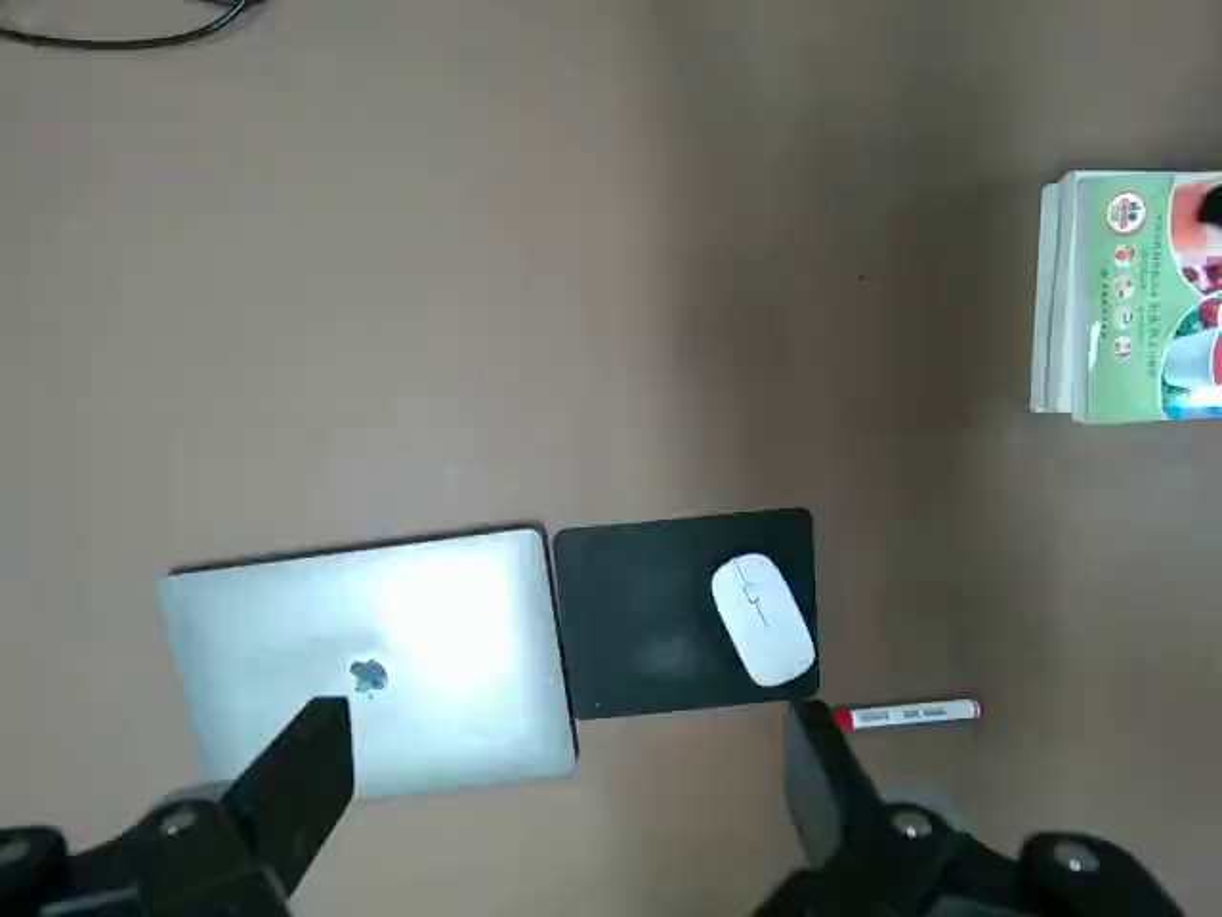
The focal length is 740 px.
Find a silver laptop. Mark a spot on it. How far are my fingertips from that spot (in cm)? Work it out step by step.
Where the fingertips would meet: at (575, 709), depth ≈ 15.6 cm
Silver laptop: at (430, 631), depth ≈ 59.2 cm
Ahead = object depth - fingertip depth = 59.2 - 15.6 = 43.6 cm
Right of the fingertips ≈ -13.9 cm
Down from the fingertips ≈ 7.9 cm
Total distance = √(ahead² + right² + down²) = √(43.6² + (-13.9)² + 7.9²) = 46.4 cm
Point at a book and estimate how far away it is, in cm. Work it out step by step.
Position in the image: (1127, 352)
Opposite edges: (1125, 172), (1125, 421)
Apparent size = 421 - 172 = 249 px
Real size ≈ 17.7 cm
Distance from the camera = focal length · real size / apparent size = 740 · 17.7 / 249 = 52.6 cm
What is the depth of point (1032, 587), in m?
0.609
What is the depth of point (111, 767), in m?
0.610
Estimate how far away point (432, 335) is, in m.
0.563
